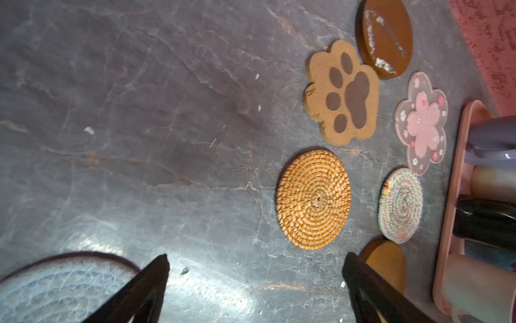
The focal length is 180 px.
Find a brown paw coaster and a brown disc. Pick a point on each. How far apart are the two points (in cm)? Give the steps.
Brown paw coaster: at (341, 95), depth ≈ 22.0 cm
Brown disc: at (314, 190), depth ≈ 20.7 cm
Difference across the image ≈ 11.1 cm
Depth difference = 22.0 - 20.7 = 1.3 cm
Straight-line distance = √(difference across the image² + depth difference²) = √(11.1² + 1.3²) = 11.2 cm
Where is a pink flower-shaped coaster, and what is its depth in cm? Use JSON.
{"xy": [422, 112], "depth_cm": 29.7}
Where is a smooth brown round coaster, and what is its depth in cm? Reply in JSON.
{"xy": [384, 27], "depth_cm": 24.2}
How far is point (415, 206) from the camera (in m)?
0.287
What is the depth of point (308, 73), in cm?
20.3
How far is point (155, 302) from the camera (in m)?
0.083
